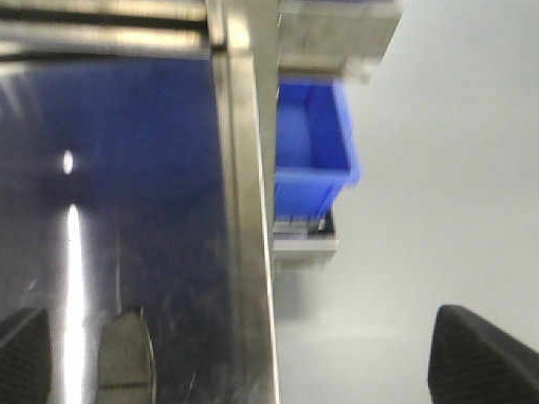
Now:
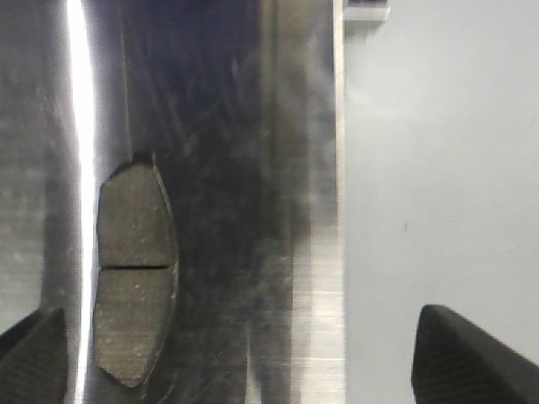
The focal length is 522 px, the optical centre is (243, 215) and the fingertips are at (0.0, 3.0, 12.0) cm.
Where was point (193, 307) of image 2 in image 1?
out of view
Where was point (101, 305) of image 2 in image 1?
out of view
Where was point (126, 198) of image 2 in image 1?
[120, 335]
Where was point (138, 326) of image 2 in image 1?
out of view
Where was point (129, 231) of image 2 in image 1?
[121, 358]
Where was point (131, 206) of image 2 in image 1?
[123, 341]
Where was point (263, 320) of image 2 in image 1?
out of view
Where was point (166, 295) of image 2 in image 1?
out of view
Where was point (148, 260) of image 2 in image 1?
[133, 378]
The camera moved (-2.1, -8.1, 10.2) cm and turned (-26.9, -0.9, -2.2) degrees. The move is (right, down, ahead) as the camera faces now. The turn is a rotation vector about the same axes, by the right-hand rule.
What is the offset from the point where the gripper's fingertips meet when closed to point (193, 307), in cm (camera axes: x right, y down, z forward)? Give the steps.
Match in image 1: out of view, so can't triangulate
Depth ≈ 24.9 cm
Right of the camera = (x − centre x) × depth ÷ focal length = (193 − 243) × 24.9 ÷ 522 = -2.4 cm
Down from the camera = (y − centre y) × depth ÷ focal length = (307 − 215) × 24.9 ÷ 522 = 4.4 cm
From the fingertips = (right, down, depth) − fingertips = (-2.4, 4.4, 24.9) − (0.0, 3.0, 12.0) = (-2.4, 1.4, 12.9) cm
Would the fingertips close on that exact spot? no
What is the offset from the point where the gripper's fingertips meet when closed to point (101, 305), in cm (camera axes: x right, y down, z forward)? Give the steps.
Match in image 1: out of view, so can't triangulate
Depth ≈ 24.6 cm
Right of the camera = (x − centre x) × depth ÷ focal length = (101 − 243) × 24.6 ÷ 522 = -6.7 cm
Down from the camera = (y − centre y) × depth ÷ focal length = (305 − 215) × 24.6 ÷ 522 = 4.2 cm
From the fingertips = (right, down, depth) − fingertips = (-6.7, 4.2, 24.6) − (0.0, 3.0, 12.0) = (-6.7, 1.2, 12.6) cm
Would the fingertips close on that exact spot? no
